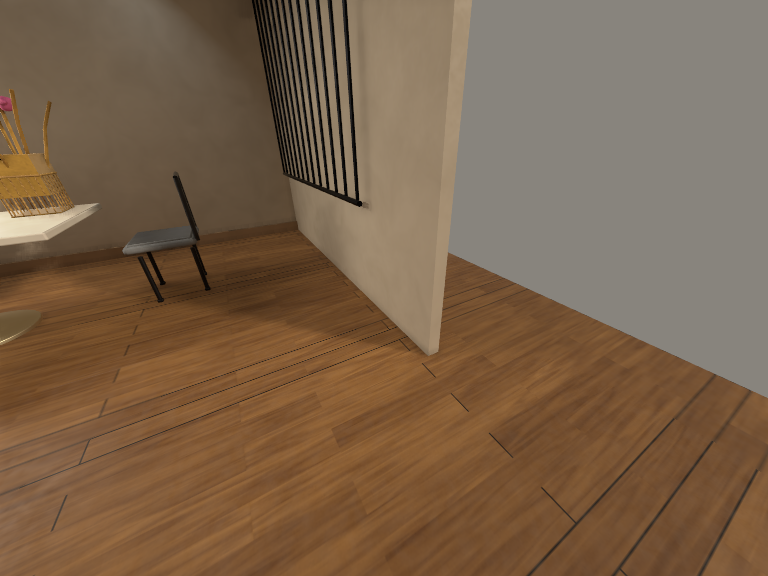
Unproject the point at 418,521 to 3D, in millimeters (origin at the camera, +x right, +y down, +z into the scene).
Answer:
(124, 836, 971)

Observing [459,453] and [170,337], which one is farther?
[170,337]

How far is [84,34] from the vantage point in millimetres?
2574

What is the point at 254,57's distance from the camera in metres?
3.23

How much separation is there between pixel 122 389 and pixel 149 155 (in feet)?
9.55

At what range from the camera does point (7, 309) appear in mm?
2320

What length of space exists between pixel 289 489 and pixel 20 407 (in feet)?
5.26

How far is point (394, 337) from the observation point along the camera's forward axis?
6.164 feet

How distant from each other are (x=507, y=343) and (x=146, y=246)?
111.03 inches

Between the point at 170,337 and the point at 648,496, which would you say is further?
the point at 170,337

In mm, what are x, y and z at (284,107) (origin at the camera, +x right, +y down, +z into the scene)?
(-1086, -1970, 2961)

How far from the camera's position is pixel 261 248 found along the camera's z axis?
352.6 cm

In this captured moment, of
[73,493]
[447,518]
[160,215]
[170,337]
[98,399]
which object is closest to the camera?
[447,518]

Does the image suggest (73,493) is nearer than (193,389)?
Yes

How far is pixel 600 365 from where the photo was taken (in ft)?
5.28

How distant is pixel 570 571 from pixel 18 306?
4121 millimetres

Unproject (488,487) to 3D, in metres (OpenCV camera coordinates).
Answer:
(0.409, 0.780, 1.061)

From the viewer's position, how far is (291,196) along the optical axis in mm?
4052

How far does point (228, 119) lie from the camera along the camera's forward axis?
10.955ft

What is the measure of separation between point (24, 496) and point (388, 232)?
1.99m

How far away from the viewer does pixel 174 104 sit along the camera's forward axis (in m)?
3.06

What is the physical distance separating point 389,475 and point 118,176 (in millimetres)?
4142

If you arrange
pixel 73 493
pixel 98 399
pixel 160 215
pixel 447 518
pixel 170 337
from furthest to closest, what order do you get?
pixel 160 215 > pixel 170 337 > pixel 98 399 > pixel 73 493 > pixel 447 518
